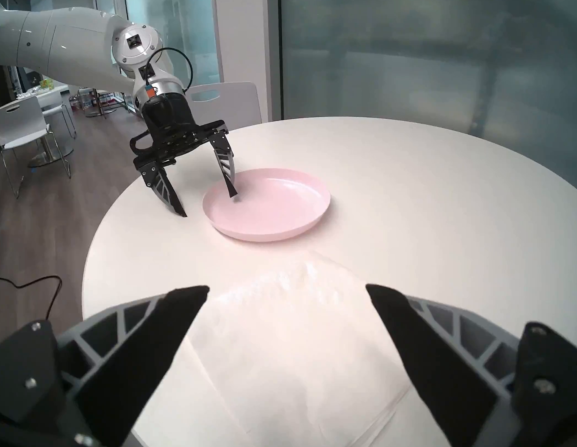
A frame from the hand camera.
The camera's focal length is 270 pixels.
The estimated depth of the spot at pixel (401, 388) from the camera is 19.0 centimeters.
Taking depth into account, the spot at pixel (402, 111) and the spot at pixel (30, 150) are 467.6 centimeters apart.
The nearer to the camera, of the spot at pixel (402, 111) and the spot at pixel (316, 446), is the spot at pixel (316, 446).
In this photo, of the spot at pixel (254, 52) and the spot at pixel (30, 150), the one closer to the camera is the spot at pixel (254, 52).
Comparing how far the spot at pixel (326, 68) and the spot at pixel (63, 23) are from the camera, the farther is the spot at pixel (326, 68).
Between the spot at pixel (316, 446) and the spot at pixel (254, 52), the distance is 150.4 centimeters.
